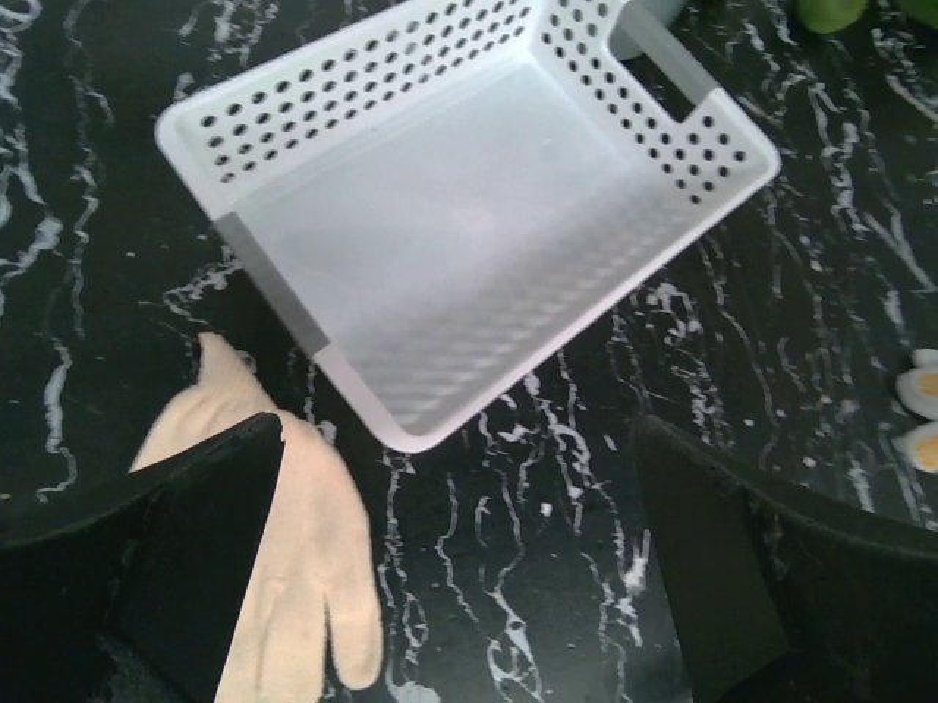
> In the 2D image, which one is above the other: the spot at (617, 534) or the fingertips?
the fingertips
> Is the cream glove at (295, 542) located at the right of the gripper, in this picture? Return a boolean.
false
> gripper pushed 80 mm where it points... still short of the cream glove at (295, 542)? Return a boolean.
false
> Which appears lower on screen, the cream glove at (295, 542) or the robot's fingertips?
the cream glove at (295, 542)
